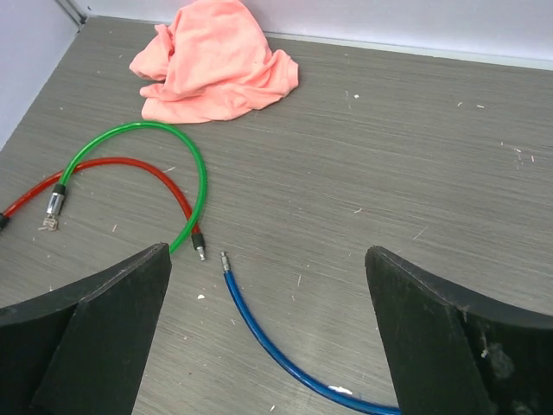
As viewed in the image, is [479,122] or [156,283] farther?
[479,122]

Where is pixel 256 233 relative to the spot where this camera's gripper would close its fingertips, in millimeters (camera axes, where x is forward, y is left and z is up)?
(389, 23, -16)

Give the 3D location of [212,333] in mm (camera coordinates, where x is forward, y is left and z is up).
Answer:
(498, 88, -179)

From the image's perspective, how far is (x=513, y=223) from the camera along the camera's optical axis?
0.458m

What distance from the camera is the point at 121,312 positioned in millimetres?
103

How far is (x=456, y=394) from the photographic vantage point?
7.8 centimetres

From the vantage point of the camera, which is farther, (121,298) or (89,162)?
(89,162)

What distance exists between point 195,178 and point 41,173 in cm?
34.9

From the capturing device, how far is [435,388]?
0.287 ft

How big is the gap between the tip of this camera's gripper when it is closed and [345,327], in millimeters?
356

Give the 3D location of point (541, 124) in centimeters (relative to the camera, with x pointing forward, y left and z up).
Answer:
(49.7, -39.9, 12.8)

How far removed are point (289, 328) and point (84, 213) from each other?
0.434 meters

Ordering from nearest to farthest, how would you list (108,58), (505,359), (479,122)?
(505,359), (479,122), (108,58)

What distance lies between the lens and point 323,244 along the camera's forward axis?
508 millimetres

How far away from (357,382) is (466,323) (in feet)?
1.365

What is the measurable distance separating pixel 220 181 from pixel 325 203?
0.606 feet

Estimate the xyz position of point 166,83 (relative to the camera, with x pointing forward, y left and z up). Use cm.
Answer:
(60.3, 18.8, 22.8)

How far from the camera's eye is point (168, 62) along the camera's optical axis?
61.3 cm

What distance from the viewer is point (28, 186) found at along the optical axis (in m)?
0.685

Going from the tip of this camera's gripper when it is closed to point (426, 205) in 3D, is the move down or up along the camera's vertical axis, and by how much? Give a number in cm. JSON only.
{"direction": "up", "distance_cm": 2.7}

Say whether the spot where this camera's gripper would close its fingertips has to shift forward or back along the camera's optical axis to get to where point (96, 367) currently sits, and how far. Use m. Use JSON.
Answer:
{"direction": "back", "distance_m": 0.060}

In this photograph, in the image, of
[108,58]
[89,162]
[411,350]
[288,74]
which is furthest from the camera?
[108,58]

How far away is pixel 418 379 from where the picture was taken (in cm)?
9.7

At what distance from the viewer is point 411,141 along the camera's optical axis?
533 mm

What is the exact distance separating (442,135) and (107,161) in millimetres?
598

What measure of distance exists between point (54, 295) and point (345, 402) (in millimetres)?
426
